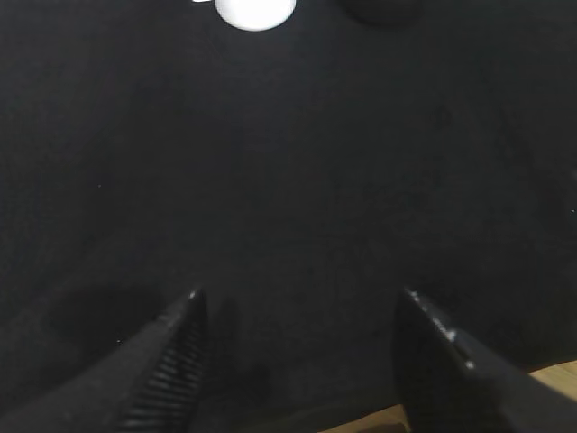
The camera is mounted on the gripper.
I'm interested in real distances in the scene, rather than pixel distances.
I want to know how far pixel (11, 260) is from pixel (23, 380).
Approximately 9.3 centimetres.
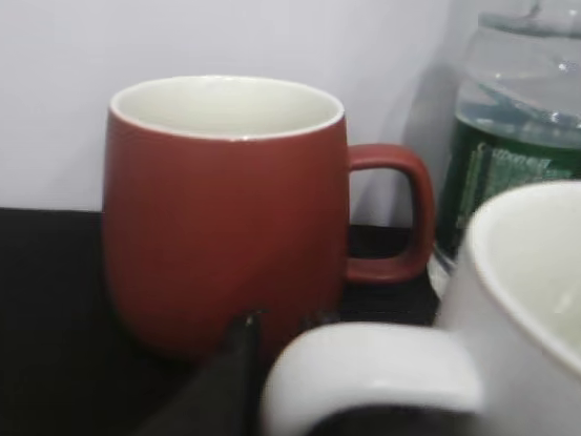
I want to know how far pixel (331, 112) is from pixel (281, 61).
Approximately 7.7 centimetres.
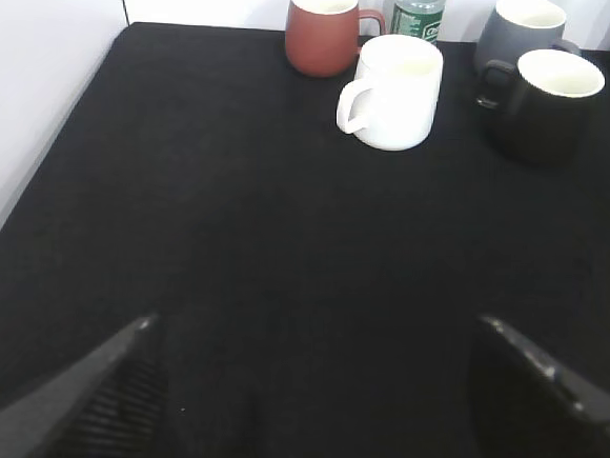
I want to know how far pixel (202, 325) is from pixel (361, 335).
Approximately 11.8 centimetres.
